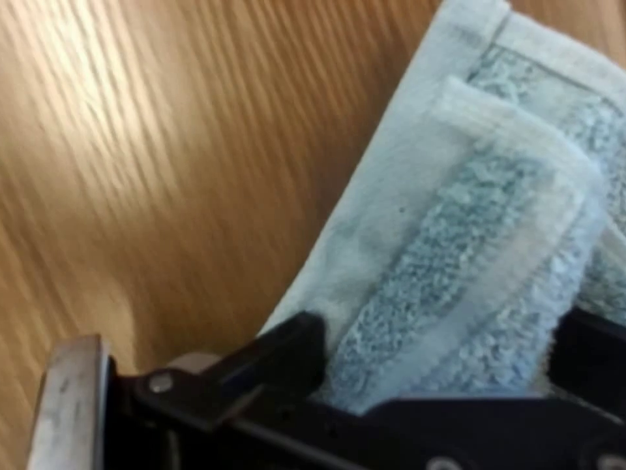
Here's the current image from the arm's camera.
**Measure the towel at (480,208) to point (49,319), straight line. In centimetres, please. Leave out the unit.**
12.6

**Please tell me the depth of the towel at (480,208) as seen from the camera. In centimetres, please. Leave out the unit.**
12.3

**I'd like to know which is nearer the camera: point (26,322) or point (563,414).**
point (563,414)

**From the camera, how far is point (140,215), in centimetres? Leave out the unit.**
13.8

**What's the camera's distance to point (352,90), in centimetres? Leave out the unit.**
13.3

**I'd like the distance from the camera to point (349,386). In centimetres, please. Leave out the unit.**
13.4

